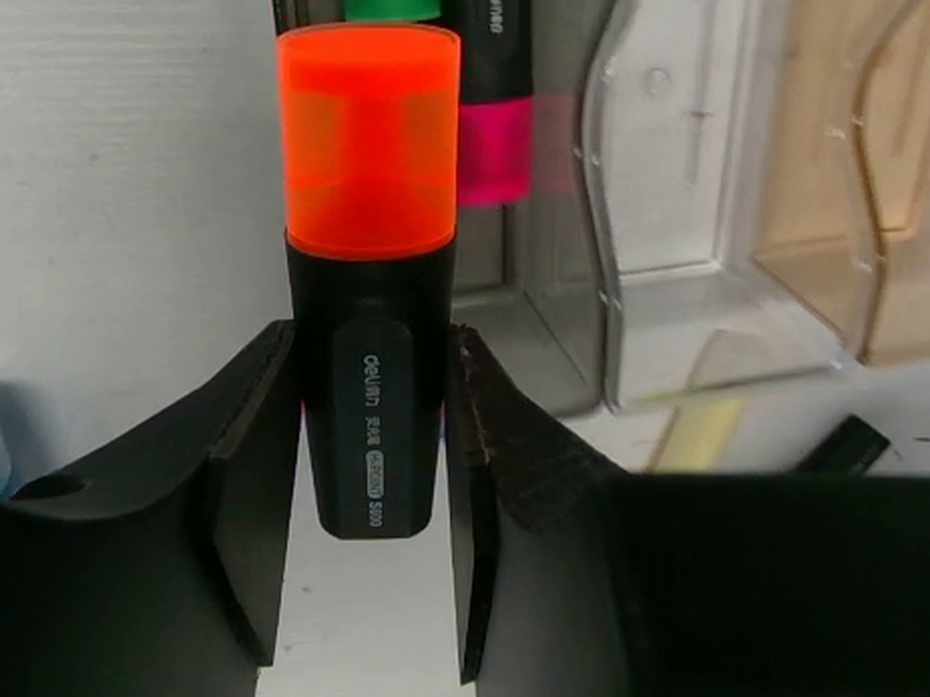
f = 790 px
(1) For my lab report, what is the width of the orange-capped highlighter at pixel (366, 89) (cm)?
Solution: 2.6
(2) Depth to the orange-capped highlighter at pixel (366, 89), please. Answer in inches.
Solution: 4.2
